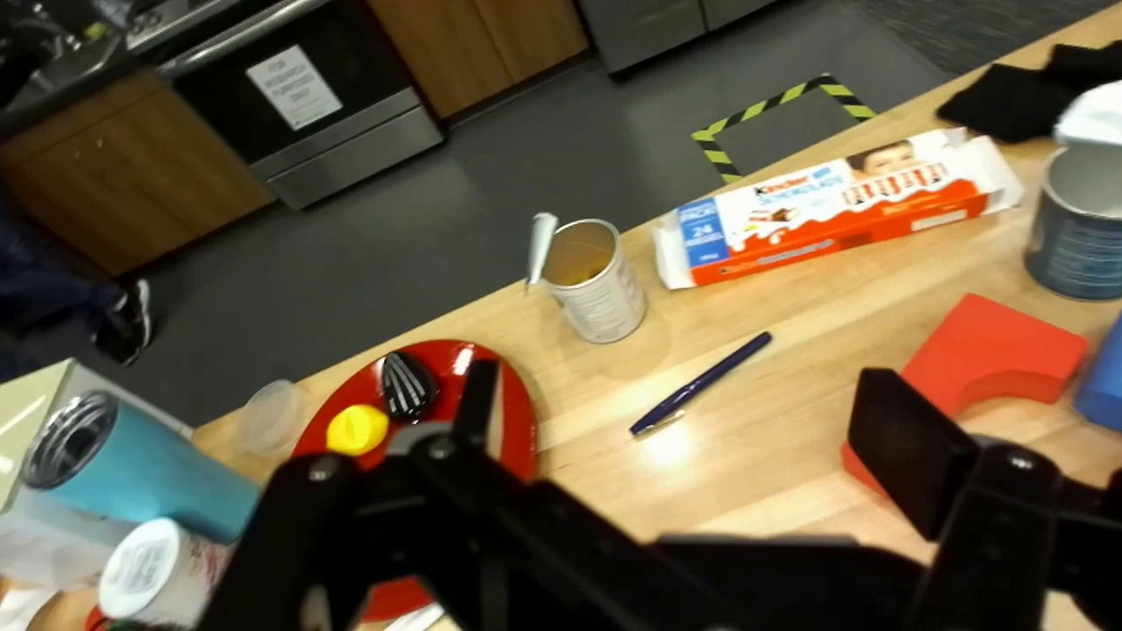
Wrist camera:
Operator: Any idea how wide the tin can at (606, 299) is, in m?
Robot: 0.101 m.
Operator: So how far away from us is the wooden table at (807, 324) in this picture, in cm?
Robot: 54.3 cm.
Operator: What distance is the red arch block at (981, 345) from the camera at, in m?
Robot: 0.437 m.
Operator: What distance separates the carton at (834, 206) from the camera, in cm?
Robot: 56.5 cm.
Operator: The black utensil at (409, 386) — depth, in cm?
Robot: 62.0 cm.
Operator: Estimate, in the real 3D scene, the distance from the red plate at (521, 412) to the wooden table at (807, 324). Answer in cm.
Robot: 26.1 cm.
